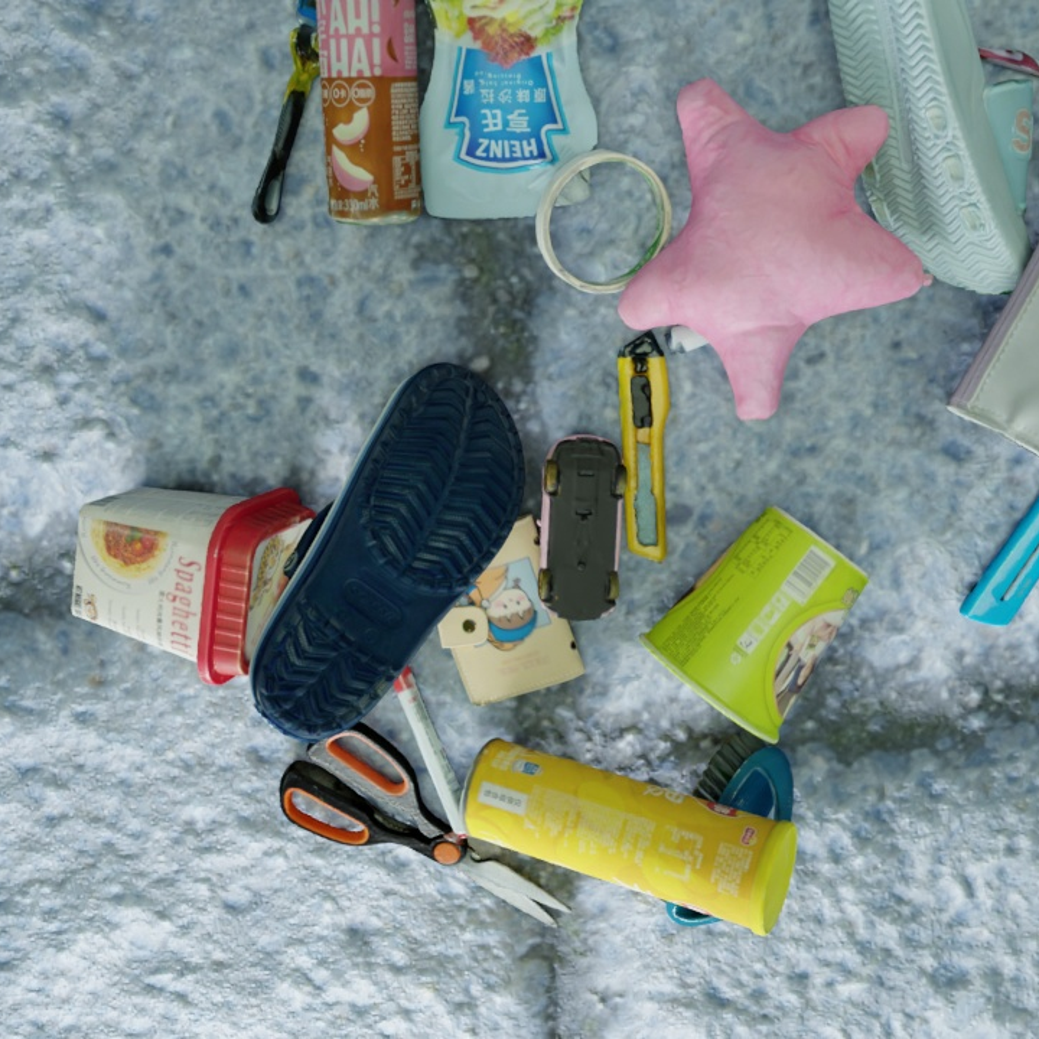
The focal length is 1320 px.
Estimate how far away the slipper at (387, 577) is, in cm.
84.3
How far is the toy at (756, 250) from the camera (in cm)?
78.9
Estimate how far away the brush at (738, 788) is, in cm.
89.6
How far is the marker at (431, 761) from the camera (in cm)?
90.6
